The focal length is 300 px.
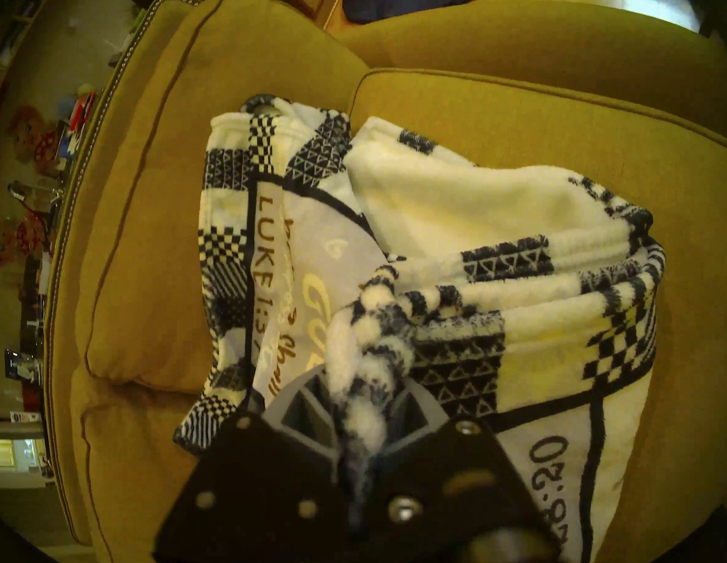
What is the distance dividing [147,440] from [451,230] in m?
0.544

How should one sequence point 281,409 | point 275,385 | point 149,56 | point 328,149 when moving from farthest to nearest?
point 149,56 → point 275,385 → point 328,149 → point 281,409

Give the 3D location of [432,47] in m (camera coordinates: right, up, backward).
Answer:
(0.106, 0.351, -0.410)

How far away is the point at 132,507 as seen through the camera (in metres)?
0.406

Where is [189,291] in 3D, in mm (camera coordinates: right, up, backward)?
(-237, -14, -389)

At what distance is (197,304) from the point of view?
39.9 cm

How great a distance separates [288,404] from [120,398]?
51.4 cm

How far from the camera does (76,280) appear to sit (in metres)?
0.445

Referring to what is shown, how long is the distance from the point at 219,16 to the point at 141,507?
0.781 metres

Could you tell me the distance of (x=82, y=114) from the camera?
88.2 centimetres

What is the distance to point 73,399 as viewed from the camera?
388 mm

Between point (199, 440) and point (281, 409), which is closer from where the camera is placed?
point (281, 409)

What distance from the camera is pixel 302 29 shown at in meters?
0.397

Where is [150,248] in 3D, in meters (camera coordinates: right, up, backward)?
(-0.279, 0.043, -0.364)

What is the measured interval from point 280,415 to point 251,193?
0.337m

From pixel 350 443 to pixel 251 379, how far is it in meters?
0.402

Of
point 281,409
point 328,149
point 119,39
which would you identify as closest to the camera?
point 281,409

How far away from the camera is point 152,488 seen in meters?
0.416

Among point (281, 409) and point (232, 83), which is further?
point (232, 83)

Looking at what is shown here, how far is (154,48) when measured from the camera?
0.425 metres

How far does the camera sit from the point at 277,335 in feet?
1.251

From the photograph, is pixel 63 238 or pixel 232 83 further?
pixel 63 238

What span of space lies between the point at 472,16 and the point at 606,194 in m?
0.353
